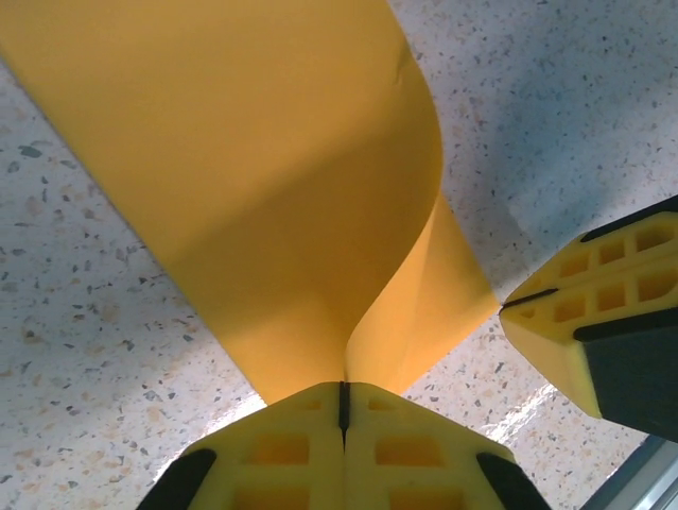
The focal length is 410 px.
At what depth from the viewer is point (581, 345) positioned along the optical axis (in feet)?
0.368

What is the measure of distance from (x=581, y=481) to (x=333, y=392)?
192mm

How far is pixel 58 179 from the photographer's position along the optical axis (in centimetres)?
11.5

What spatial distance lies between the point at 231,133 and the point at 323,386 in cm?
8.5

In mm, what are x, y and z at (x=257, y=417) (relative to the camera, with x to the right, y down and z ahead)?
(-15, 29, 73)

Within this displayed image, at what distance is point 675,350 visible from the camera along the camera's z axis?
0.321 ft

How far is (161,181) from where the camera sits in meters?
0.125

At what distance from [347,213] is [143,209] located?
66mm

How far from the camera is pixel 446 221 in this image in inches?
6.39

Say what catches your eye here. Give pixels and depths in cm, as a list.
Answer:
- paper (265, 159): 13.5 cm

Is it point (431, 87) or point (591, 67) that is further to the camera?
point (591, 67)

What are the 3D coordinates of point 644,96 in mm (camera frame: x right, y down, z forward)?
(146, -76, 195)

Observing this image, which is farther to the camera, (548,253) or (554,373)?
(548,253)

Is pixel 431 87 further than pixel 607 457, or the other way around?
pixel 607 457

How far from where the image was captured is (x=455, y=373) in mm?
171

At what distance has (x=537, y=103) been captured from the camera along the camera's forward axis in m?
0.173

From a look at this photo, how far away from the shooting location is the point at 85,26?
11.4 cm

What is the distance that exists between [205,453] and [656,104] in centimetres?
24.5
